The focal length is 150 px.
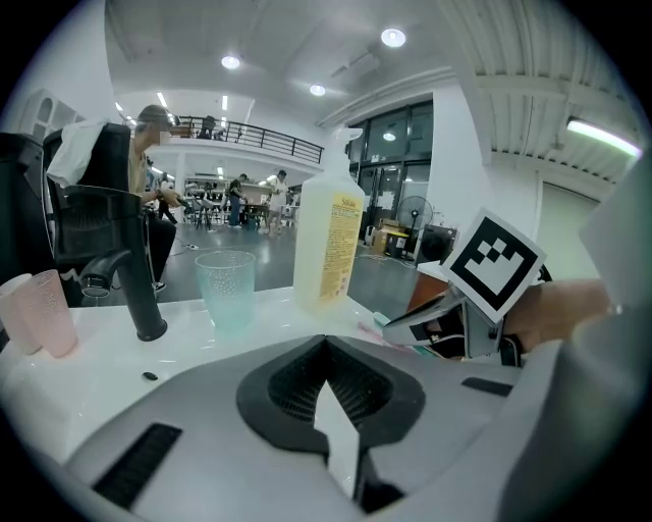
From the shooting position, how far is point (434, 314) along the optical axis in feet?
0.43

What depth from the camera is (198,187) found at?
12.837 ft

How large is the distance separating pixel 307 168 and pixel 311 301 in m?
6.61

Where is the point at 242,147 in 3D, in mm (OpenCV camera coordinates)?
(-2679, -3806, 4096)

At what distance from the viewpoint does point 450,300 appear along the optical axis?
12.6 centimetres

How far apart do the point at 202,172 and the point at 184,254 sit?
416.8cm

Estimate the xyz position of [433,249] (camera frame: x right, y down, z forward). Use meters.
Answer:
(2.072, -0.225, 2.532)

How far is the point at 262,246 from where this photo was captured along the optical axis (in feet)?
8.36

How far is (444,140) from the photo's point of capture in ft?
7.81

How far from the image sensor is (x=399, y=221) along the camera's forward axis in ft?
12.17

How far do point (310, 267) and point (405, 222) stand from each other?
13.272 feet

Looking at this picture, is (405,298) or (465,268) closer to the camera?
(465,268)

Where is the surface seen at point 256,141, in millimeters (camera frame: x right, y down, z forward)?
(-2348, -4210, 4330)

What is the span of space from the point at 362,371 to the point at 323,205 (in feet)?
0.64

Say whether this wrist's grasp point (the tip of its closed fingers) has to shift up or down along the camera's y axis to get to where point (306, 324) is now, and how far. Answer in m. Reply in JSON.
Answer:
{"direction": "down", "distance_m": 0.048}

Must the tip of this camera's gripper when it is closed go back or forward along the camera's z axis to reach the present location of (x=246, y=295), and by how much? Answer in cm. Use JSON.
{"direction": "forward", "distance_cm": 7.6}

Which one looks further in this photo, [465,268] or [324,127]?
[324,127]

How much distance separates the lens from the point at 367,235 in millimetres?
4037

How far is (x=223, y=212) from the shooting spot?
4.01 meters

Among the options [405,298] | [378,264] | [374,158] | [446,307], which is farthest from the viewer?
[374,158]

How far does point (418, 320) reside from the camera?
14.3 centimetres

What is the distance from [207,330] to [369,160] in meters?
5.65

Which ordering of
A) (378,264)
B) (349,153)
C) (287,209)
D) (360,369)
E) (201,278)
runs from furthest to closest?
(349,153)
(287,209)
(378,264)
(201,278)
(360,369)

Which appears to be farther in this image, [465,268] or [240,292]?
[240,292]

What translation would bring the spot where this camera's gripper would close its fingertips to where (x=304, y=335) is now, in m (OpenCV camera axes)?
(-0.036, 0.057, 0.102)

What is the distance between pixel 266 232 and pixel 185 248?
209.6 cm

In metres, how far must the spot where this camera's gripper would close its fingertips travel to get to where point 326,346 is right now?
0.01
